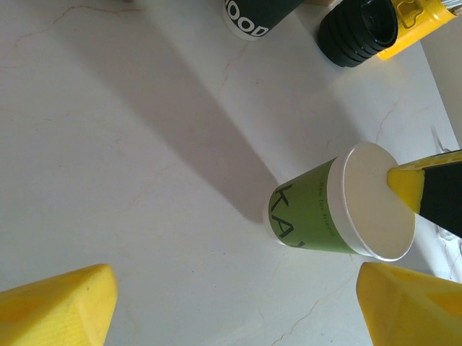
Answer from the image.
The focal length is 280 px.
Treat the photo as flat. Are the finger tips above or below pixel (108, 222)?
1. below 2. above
1. below
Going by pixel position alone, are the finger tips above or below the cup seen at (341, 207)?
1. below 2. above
1. below
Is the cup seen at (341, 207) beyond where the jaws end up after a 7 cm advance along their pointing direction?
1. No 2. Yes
2. Yes
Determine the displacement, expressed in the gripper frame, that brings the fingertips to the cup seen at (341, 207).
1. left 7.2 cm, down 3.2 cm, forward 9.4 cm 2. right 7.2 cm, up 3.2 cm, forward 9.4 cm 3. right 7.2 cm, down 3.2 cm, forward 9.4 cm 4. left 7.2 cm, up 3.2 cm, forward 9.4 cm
3. right 7.2 cm, down 3.2 cm, forward 9.4 cm
